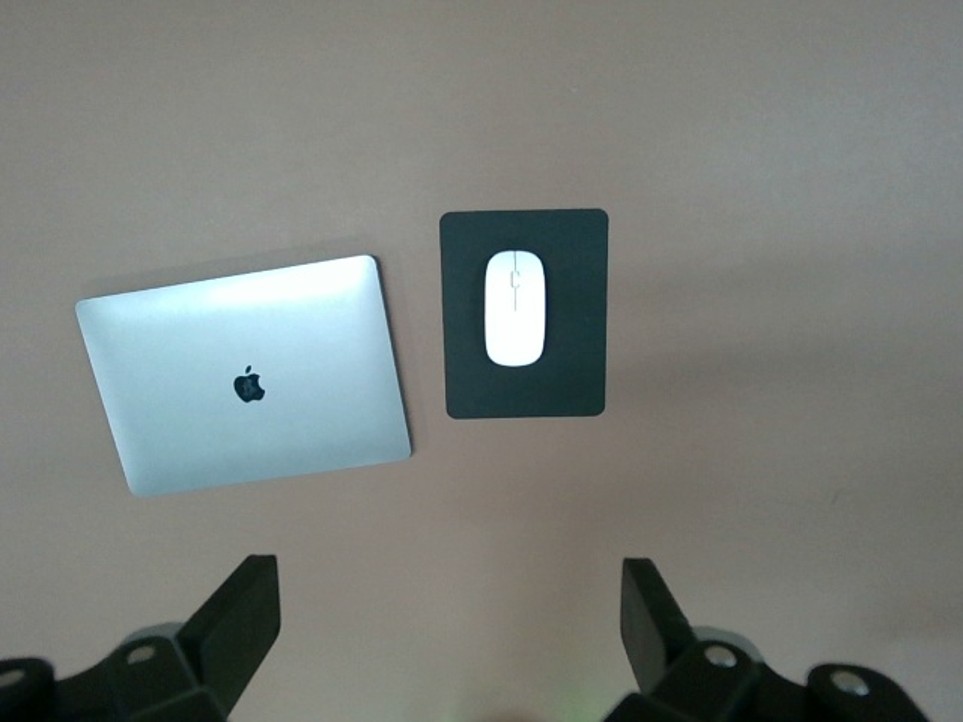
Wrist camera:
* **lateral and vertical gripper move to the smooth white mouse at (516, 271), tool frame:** right: 0.039 meters / up: 0.119 meters
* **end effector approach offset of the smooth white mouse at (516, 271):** 0.410 meters
